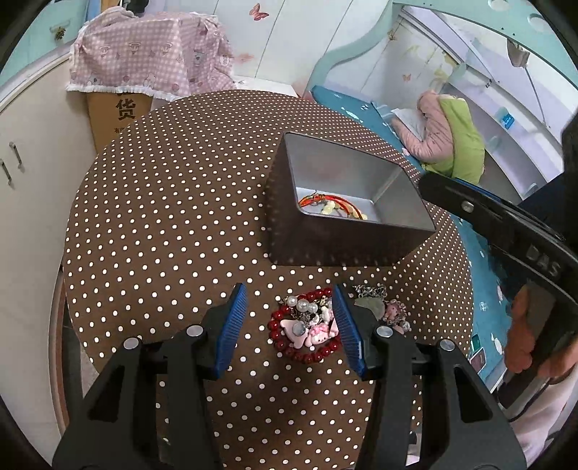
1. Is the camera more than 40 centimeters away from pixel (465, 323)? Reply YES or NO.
NO
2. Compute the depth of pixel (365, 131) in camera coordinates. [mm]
around 420 millimeters
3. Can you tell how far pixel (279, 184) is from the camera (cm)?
around 17.4 centimeters
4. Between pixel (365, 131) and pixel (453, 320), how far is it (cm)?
around 39.2 centimeters
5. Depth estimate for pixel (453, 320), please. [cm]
around 21.1 centimeters
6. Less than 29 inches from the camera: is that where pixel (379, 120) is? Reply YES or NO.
NO
